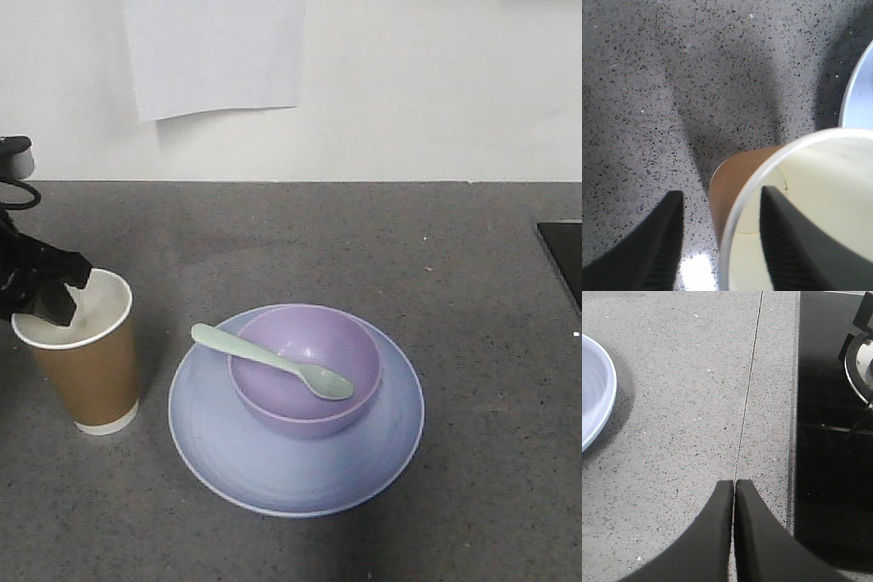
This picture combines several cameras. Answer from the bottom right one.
Which of these is closer to the viewer: the spot at pixel (778,411) or the spot at pixel (607,483)?
The spot at pixel (607,483)
If you stretched a string from the stove at (869,443) straight to the spot at pixel (797,439), how long would it be?
~79 mm
In this picture, how far from the camera is the spot at pixel (763,379)?
~390 mm
What's the 3D distance the spot at pixel (609,300) to the spot at pixel (763,379)?
~286 mm
Am I right that the spot at pixel (797,439) is closer to the camera than the spot at pixel (789,353), or not?
Yes
